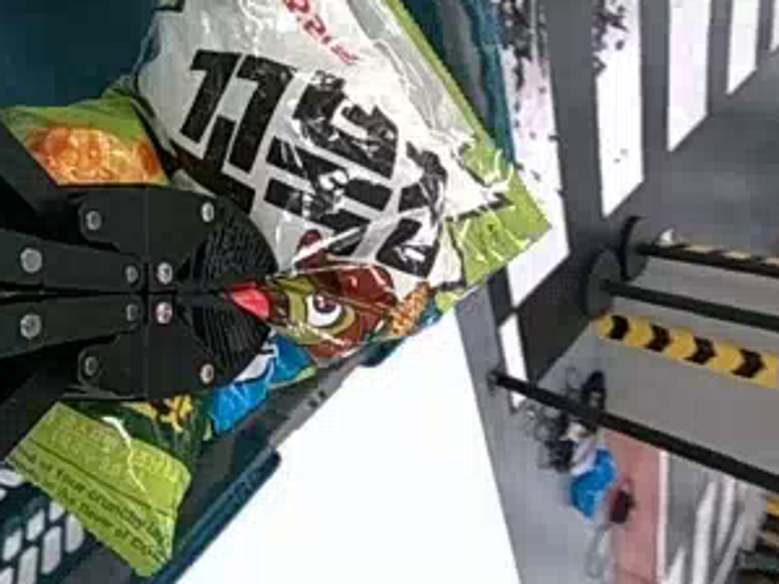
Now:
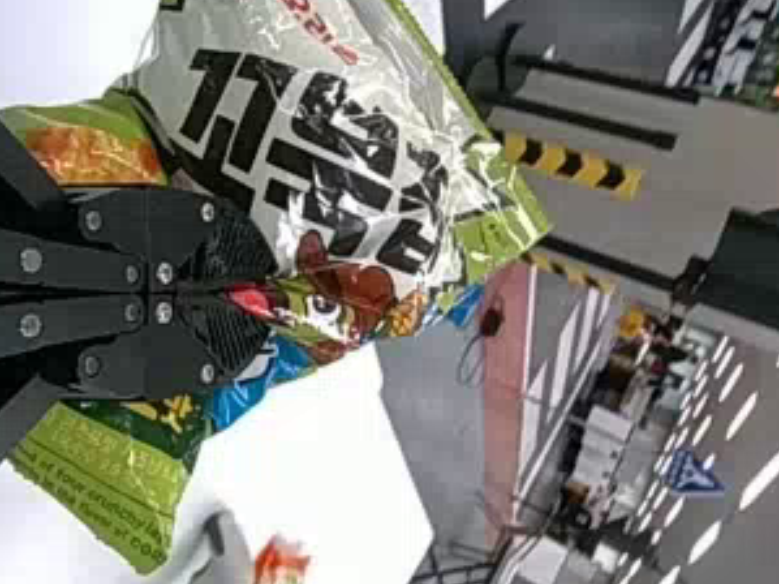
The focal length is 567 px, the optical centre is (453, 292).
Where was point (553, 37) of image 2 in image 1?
[669, 218]
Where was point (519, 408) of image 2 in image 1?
out of view
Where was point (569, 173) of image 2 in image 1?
[699, 361]
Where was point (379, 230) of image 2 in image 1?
moved
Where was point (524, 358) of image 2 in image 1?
[659, 545]
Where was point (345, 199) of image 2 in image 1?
moved
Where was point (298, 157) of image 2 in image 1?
moved
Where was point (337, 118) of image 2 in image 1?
moved
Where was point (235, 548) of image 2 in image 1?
out of view
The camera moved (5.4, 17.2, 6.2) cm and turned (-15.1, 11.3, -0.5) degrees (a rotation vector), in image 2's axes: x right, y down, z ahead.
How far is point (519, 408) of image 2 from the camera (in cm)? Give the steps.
Same point in image 1: out of view, so can't triangulate
Depth by eye ≈ 592.1 cm
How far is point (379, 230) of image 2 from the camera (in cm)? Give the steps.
Same point in image 1: it moved, so can't triangulate
Depth by eye ≈ 22.6 cm
